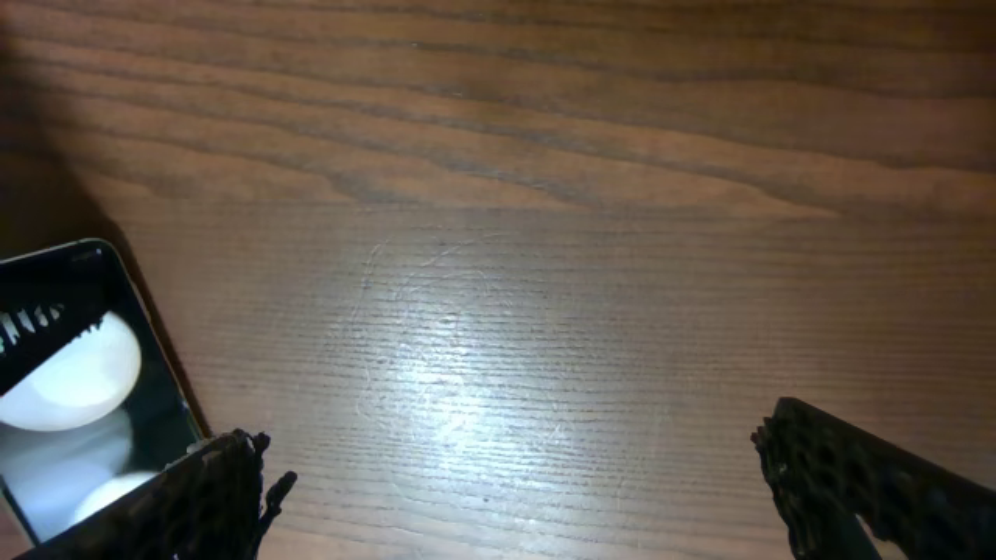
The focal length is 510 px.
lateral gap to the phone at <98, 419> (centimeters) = 18.3 left
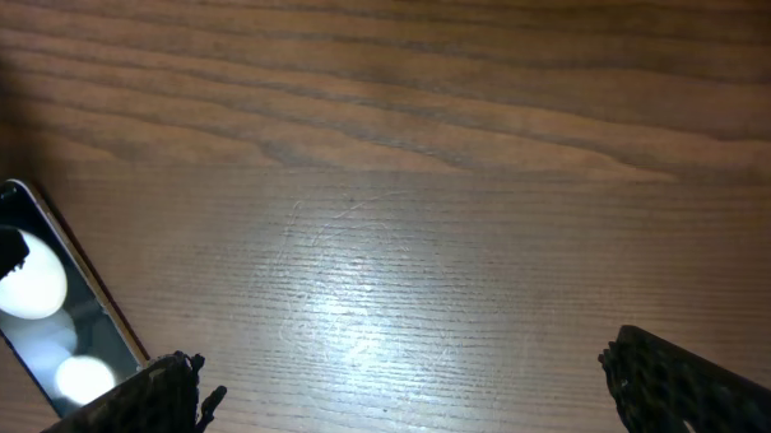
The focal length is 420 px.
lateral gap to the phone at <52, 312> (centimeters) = 19.4 left
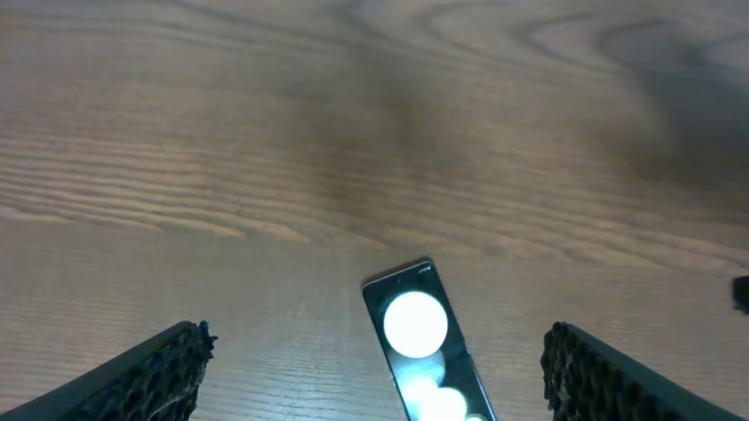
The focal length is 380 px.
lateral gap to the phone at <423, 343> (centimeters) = 4.0 right
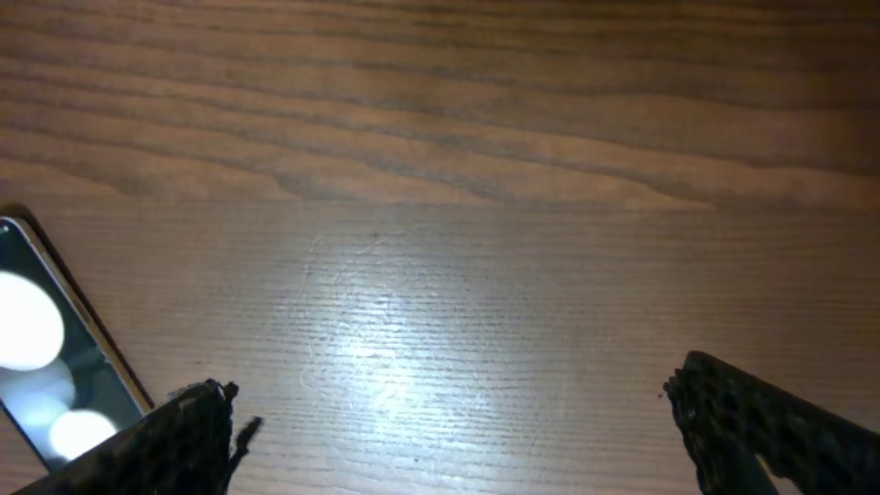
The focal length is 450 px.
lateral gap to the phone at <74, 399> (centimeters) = 19.4 left
